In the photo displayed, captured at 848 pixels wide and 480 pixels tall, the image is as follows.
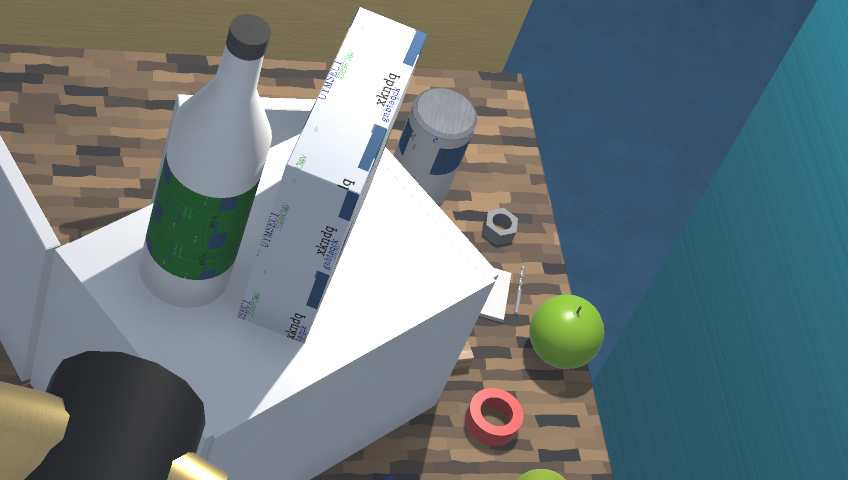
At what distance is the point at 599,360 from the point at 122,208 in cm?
122.7

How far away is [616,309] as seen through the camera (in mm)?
3111

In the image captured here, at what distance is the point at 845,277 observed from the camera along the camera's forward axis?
2129 millimetres

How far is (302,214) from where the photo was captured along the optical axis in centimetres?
155.5

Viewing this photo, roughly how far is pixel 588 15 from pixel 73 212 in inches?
66.52

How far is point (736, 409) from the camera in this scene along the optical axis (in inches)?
93.33

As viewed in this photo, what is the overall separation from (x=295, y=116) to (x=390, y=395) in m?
0.27

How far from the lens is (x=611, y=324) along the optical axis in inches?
121.71

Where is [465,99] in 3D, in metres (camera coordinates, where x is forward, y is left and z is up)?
(2.005, -0.041, 0.139)

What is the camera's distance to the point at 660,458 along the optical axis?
2578mm

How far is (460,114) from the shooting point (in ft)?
6.53

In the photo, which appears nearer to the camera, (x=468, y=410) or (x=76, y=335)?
(x=76, y=335)

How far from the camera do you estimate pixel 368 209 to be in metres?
1.78

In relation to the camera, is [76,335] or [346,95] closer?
[346,95]

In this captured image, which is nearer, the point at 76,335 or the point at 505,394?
the point at 76,335

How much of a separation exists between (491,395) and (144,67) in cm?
50.6

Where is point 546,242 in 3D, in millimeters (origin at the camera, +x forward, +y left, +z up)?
(2083, -126, -3)
